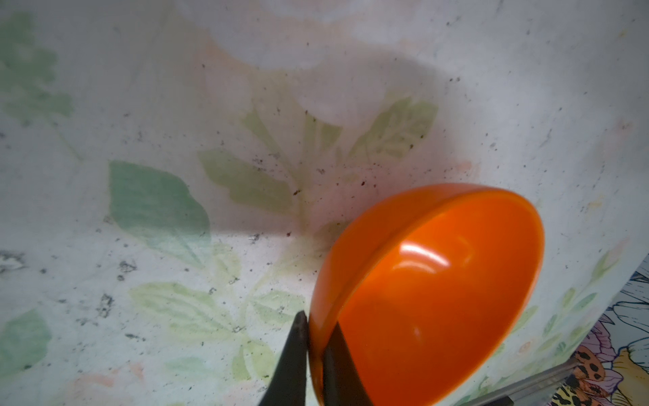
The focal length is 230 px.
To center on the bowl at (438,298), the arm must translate right.
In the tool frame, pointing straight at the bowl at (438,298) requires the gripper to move down.
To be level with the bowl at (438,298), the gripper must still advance 3.3 centimetres.
